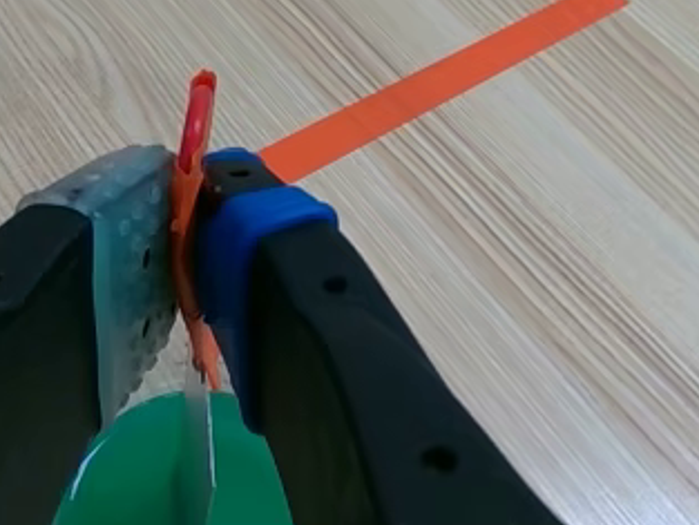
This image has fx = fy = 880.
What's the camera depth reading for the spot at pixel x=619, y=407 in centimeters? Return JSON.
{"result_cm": 32.3}

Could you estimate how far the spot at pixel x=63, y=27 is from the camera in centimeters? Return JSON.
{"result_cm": 36.2}

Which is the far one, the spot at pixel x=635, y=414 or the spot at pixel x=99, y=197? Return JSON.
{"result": "spot at pixel x=635, y=414"}

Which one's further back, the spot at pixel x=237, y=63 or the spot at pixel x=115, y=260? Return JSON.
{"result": "spot at pixel x=237, y=63"}

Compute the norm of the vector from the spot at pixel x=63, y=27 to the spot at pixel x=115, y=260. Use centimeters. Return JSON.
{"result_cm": 29.1}

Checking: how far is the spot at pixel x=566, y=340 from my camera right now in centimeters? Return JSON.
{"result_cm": 33.2}

